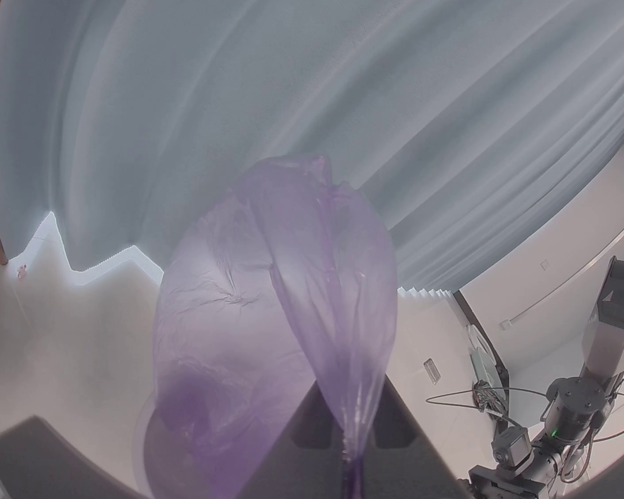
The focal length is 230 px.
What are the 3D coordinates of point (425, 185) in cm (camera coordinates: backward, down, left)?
(-48.3, -15.1, -26.3)

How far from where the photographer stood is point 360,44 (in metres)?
0.193

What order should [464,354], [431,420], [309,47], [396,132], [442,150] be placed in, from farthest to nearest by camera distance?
[464,354], [431,420], [442,150], [396,132], [309,47]

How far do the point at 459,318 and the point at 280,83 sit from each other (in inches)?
82.63

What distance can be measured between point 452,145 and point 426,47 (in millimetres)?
235

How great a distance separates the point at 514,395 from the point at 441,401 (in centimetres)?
95.8

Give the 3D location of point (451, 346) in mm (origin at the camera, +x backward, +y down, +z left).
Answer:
(-1253, 648, -884)

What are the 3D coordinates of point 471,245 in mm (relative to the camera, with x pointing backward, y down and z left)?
(-1029, -16, -832)

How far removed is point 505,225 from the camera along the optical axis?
98.0cm

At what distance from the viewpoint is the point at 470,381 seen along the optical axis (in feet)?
3.569

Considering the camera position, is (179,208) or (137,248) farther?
(137,248)

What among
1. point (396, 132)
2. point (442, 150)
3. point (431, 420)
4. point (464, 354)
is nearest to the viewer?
point (396, 132)

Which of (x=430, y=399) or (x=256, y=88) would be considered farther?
(x=430, y=399)

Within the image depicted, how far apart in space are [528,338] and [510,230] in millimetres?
1141

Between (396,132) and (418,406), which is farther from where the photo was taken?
(418,406)

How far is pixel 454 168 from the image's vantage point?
0.444 m

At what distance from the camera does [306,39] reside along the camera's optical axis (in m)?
0.211

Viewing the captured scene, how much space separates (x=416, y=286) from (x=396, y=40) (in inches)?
49.50

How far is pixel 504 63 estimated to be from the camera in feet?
0.927

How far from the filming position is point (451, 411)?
2.639 feet

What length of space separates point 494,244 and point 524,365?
4.132 feet

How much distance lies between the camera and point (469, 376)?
1.116 meters

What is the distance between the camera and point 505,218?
2.967 ft
